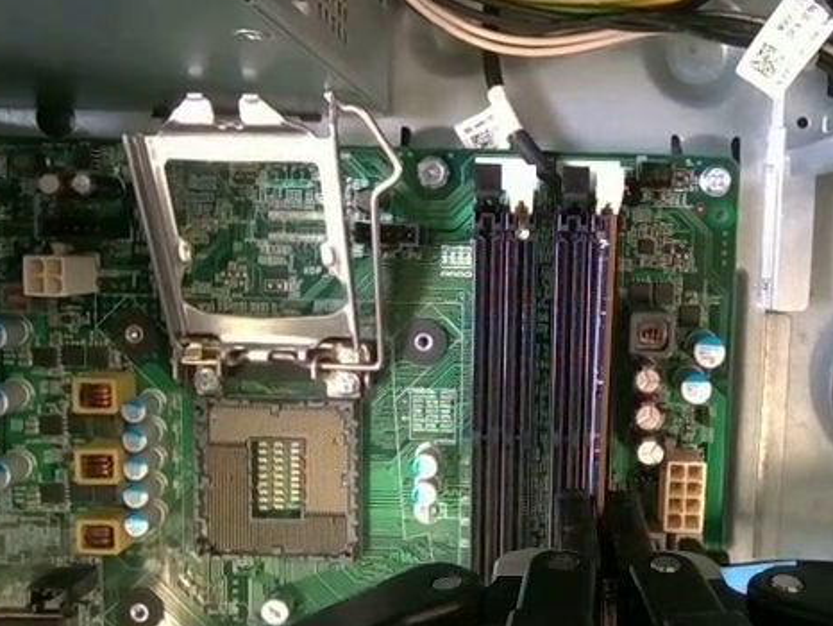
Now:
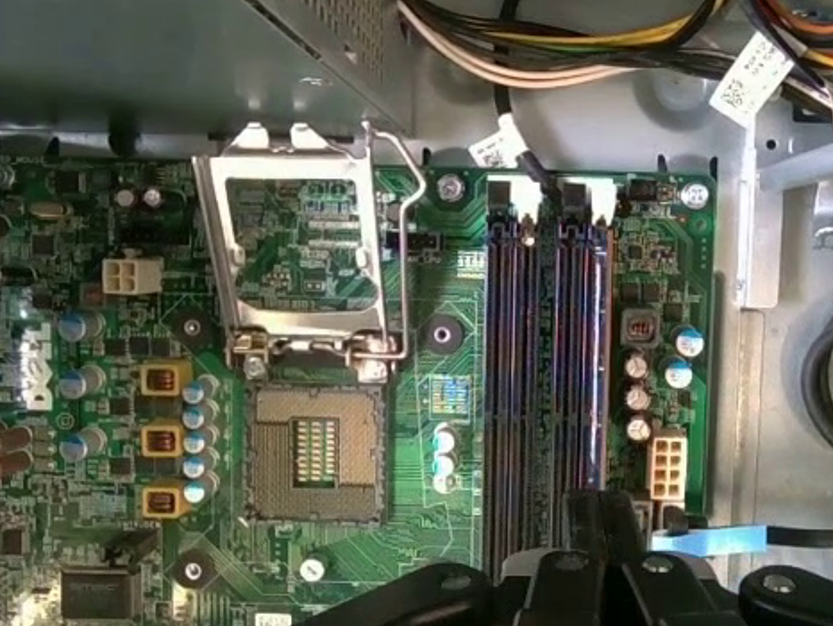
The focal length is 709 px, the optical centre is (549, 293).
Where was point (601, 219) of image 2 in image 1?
[607, 208]
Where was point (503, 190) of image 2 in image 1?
[492, 175]
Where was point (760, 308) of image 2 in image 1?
[788, 311]
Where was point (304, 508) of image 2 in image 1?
[266, 541]
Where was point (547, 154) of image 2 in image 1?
[544, 134]
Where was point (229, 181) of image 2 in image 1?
[171, 164]
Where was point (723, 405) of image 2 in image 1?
[744, 420]
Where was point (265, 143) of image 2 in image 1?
[209, 118]
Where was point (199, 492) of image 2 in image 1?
[142, 525]
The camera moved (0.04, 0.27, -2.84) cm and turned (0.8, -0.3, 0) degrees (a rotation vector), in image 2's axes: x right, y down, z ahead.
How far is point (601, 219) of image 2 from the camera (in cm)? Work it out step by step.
Same point in image 1: (607, 208)
Lens distortion: small
With the camera's turn undone = (607, 208) rotated by (-0.8, 0.3, 0) degrees = (611, 218)
Shift in x = 611 - 601 = 10 px
Pixels from centre = 611 - 549 = 62 px
Depth = (focal length × move right - pixels from centre × move ahead) / shift = (709 × 0.04 - 62 × (-2.84)) / 10 = (28.36 - (-176.08)) / 10 = 204.44 / 10 = 20.4 cm
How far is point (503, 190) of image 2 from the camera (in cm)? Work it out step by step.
Same point in image 1: (492, 175)
Lens distortion: small
With the camera's turn undone = (492, 175) rotated by (-0.8, 0.3, 0) degrees = (496, 185)
Shift in x = 496 - 503 = -7 px, too small to triangulate
Depth ≈ 19.3 cm
